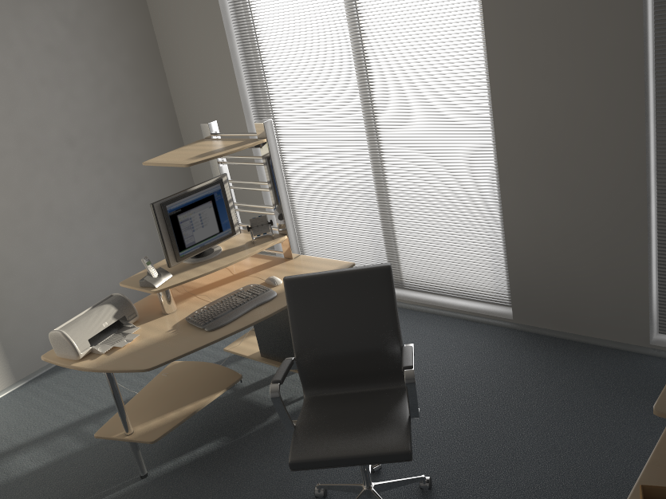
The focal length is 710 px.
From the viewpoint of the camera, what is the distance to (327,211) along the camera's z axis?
17.0 feet

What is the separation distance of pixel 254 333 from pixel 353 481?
1.55 metres

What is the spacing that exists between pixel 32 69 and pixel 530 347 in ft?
12.2

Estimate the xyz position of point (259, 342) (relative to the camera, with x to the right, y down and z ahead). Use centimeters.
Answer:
(-45, 57, 435)

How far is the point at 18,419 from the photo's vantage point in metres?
4.48

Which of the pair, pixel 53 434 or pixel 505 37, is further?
pixel 53 434

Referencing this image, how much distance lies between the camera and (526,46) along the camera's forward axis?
3705 mm

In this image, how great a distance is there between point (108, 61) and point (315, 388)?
3235mm

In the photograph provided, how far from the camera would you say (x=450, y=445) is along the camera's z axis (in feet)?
11.6

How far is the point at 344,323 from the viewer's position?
3.12m

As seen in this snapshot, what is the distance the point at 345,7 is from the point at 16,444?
338 centimetres

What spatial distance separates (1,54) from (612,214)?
3898mm

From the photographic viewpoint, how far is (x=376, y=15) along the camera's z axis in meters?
4.25

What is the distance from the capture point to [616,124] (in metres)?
3.58

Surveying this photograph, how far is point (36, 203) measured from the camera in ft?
16.0

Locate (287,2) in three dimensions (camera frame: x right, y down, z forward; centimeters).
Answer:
(-31, -168, 479)

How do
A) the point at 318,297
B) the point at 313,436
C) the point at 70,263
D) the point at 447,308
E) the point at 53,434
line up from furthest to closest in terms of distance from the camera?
1. the point at 70,263
2. the point at 447,308
3. the point at 53,434
4. the point at 318,297
5. the point at 313,436

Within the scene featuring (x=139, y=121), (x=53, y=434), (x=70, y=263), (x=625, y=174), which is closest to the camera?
(x=625, y=174)

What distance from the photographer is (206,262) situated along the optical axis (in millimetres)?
3958

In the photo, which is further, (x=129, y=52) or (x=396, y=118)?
(x=129, y=52)

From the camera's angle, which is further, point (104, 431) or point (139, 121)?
point (139, 121)

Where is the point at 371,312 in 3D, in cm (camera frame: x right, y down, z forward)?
(17, 28, 310)

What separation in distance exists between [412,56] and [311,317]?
6.20 feet
